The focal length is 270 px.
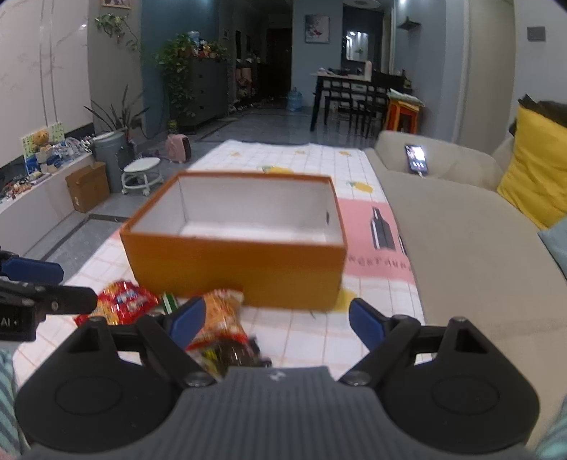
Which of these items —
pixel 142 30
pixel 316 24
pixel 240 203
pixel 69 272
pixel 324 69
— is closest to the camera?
pixel 240 203

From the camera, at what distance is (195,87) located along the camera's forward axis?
2758 mm

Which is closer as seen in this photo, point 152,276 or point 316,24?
point 152,276

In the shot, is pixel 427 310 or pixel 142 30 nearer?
pixel 427 310

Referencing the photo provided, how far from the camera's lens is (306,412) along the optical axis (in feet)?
0.14

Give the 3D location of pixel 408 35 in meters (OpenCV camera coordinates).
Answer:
(1.658, -2.592, 2.598)

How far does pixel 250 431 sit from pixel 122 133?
1996mm

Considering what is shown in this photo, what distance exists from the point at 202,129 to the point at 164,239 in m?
3.36

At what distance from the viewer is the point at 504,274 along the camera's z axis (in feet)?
1.38

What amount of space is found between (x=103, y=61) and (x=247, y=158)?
1941 millimetres

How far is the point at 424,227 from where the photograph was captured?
56.4cm

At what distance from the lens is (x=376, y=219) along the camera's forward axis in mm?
576

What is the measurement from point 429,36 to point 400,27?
0.86 m

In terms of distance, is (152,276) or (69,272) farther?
(69,272)

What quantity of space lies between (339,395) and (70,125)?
90.08 inches

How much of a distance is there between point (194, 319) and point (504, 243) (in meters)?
0.72

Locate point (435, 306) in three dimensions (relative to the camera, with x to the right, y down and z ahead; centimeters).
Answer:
(24.7, 12.2, 37.6)

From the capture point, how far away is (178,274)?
13.32 inches

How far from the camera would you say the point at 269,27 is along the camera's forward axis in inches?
180.52

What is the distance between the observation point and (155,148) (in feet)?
7.94

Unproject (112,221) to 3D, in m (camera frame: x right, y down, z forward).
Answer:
(-0.962, -0.058, 1.307)

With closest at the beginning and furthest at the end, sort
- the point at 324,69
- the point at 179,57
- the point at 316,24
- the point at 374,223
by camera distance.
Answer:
the point at 374,223, the point at 179,57, the point at 324,69, the point at 316,24

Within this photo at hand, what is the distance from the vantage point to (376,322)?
99mm
